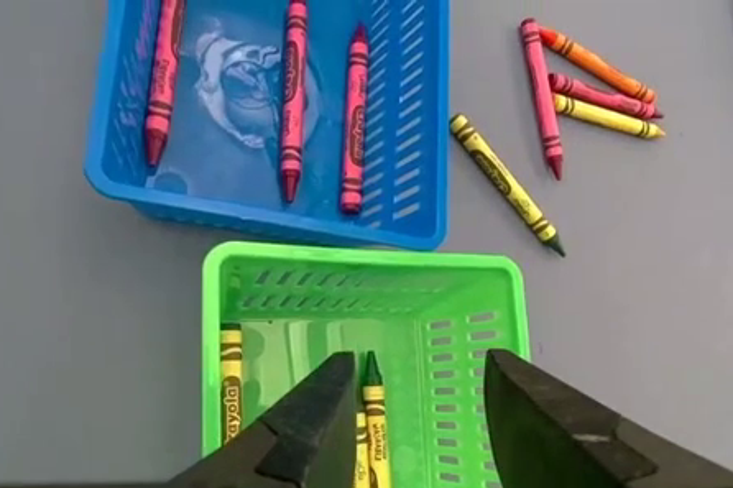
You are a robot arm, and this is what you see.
I need to point straight at the green tray seen at <364, 270>. How much left/right, how much up/down?
Left 0.5 in, then up 0.0 in
